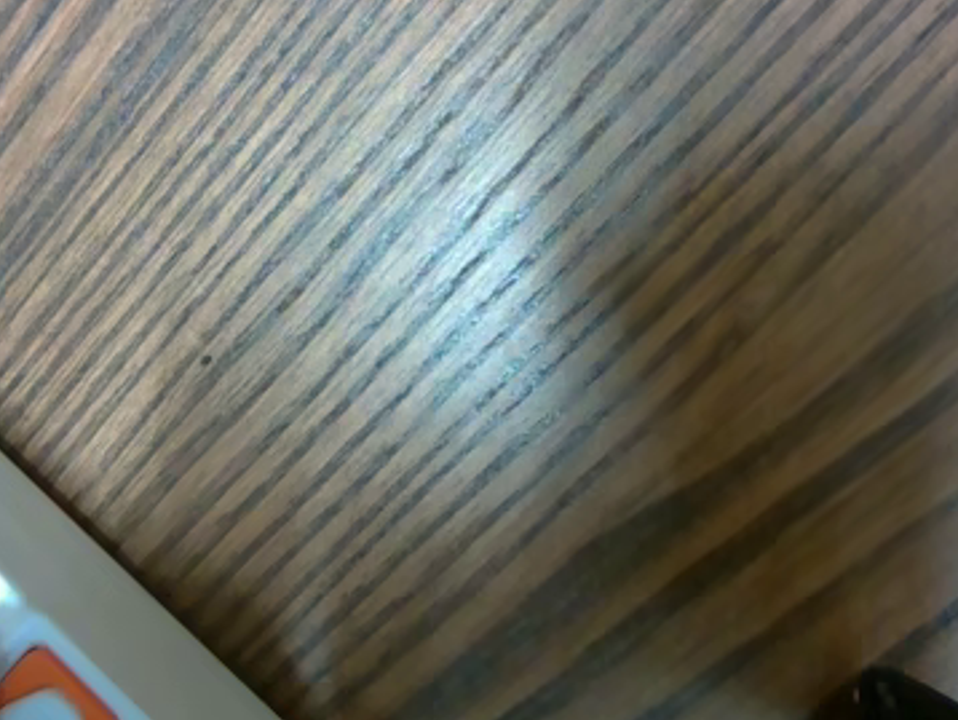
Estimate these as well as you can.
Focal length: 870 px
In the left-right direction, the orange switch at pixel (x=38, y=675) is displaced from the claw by 5 cm left.
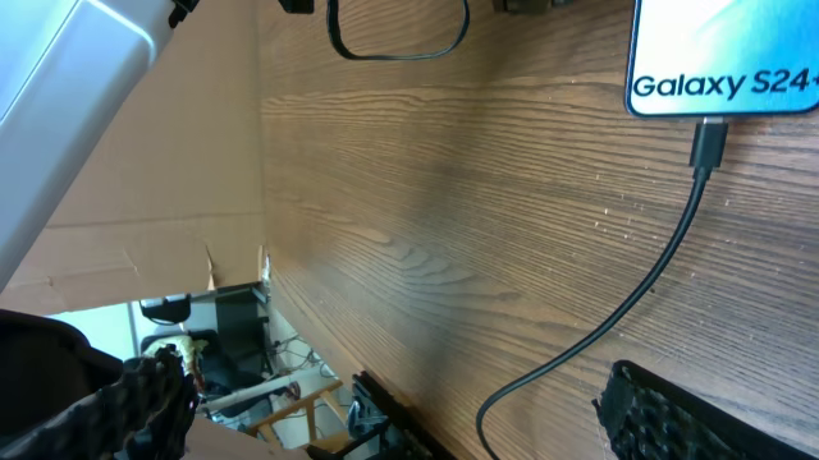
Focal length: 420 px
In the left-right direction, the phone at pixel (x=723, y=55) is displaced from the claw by 14 cm right.
